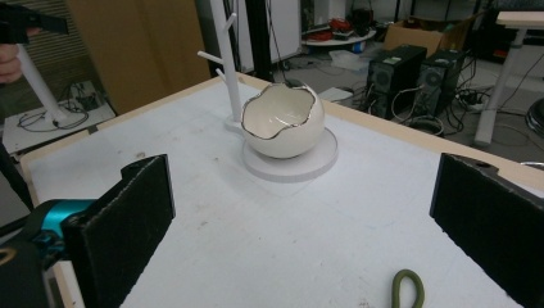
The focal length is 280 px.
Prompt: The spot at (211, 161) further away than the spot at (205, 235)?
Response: Yes

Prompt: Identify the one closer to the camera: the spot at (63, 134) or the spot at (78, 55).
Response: The spot at (63, 134)

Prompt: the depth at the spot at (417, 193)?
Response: Approximately 38.6 cm

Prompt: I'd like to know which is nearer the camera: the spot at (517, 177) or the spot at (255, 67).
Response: The spot at (517, 177)

